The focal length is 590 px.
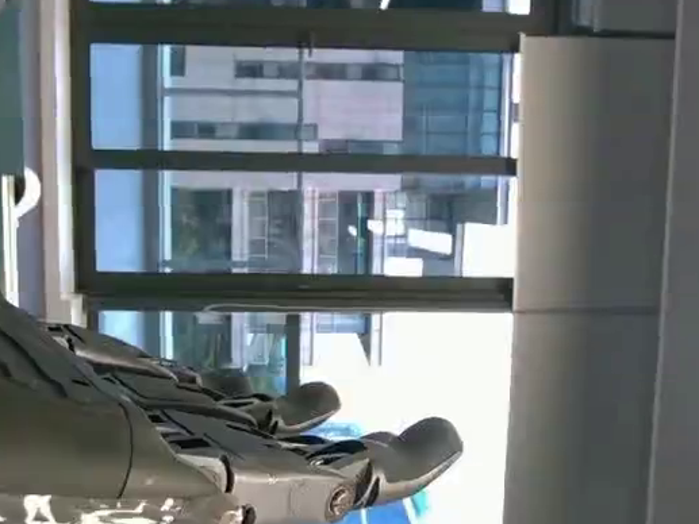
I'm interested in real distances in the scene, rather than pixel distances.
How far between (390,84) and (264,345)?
1474 mm

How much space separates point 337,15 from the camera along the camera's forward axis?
2.852 m

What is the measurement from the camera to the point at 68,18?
9.016 feet

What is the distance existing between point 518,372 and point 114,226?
6.984ft

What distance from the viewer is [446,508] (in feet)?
10.408

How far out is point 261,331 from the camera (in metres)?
3.023

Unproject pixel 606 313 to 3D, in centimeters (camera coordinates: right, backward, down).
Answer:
(123.1, -286.5, 25.0)

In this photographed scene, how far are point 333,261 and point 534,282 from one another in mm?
989

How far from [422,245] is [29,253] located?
1.883 meters

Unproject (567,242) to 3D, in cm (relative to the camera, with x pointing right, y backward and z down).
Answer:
(103.5, -283.7, -9.4)

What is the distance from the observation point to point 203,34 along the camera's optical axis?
282.8cm

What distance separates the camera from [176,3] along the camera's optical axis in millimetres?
2813

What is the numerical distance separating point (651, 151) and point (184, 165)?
2.258 m

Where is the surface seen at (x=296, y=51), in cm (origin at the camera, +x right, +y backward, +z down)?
(-26.4, -288.9, -104.7)

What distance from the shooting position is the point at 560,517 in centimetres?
293.1

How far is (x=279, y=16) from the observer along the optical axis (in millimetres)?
2837

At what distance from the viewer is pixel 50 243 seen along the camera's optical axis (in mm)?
2645

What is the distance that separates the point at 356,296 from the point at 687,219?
1598 mm
